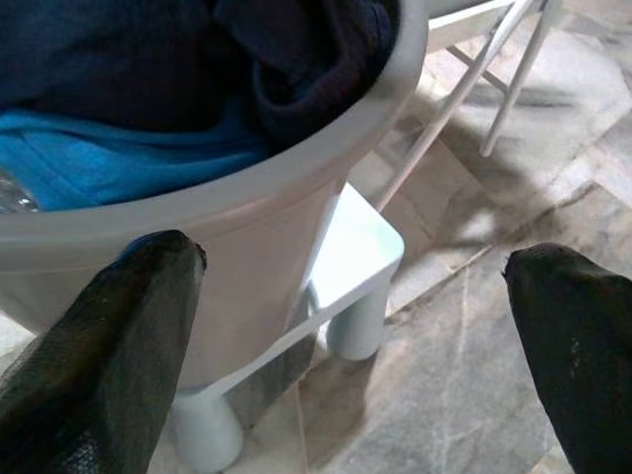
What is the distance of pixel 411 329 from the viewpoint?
0.799 meters

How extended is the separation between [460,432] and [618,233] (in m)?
0.574

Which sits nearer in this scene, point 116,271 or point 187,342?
point 116,271

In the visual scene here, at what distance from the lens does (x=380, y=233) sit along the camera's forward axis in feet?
1.763

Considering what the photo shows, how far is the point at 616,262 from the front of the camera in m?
0.927

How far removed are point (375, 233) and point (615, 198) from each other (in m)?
0.769

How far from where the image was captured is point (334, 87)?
0.189m

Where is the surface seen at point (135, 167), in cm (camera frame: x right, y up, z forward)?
(-6.5, 2.5, 17.1)

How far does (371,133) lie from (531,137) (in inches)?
41.24

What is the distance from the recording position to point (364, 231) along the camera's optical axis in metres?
0.536

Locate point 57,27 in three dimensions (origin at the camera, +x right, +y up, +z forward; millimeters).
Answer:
(-86, 70, 161)

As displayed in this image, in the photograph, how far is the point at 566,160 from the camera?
106.6cm

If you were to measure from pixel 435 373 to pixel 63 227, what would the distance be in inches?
28.16

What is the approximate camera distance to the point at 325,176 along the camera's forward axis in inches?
6.78

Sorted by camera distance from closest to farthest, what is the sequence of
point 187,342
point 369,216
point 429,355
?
point 187,342 < point 369,216 < point 429,355

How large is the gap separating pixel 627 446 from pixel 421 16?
217 mm

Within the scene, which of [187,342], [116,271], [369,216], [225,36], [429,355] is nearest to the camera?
[116,271]

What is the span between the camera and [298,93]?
19.1 cm

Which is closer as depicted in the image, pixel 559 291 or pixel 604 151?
pixel 559 291

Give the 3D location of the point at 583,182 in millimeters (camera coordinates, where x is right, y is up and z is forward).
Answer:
(597, 121, 1035)

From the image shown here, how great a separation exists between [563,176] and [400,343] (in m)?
0.575

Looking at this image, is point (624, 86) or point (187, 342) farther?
point (624, 86)

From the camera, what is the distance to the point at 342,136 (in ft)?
0.577
